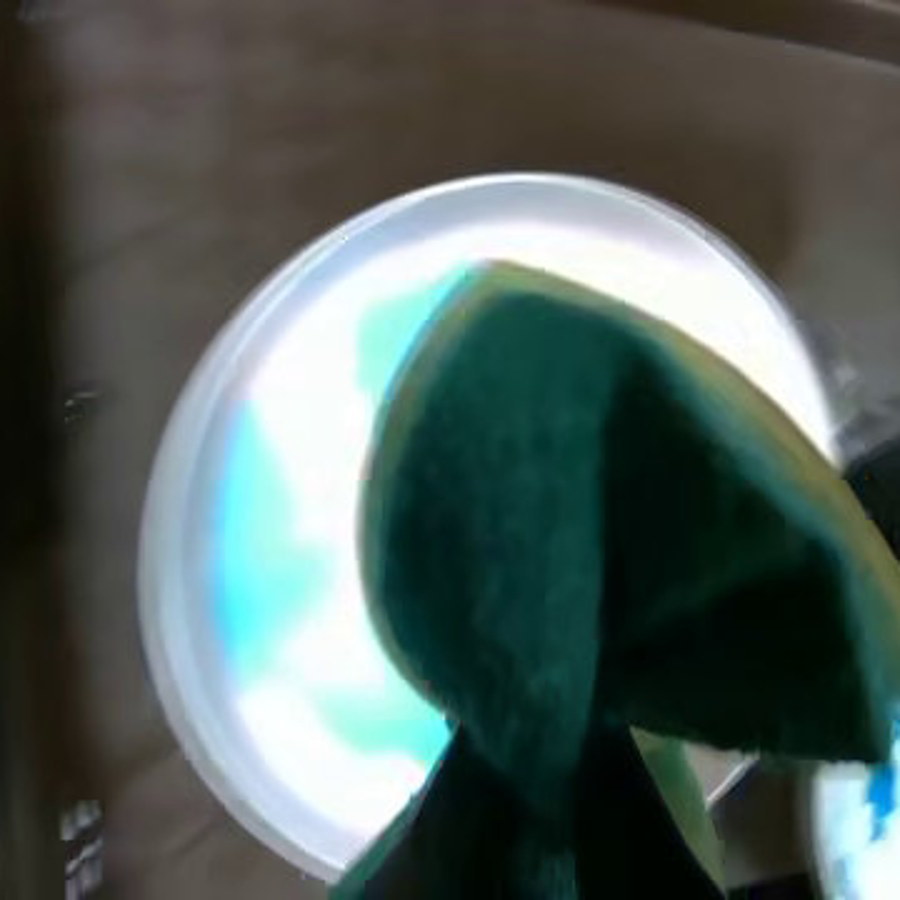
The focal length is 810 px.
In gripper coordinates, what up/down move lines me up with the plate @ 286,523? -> Down by 32 mm.
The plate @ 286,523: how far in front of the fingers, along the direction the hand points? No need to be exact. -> 101 mm.
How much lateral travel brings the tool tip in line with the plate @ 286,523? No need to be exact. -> Left by 64 mm.
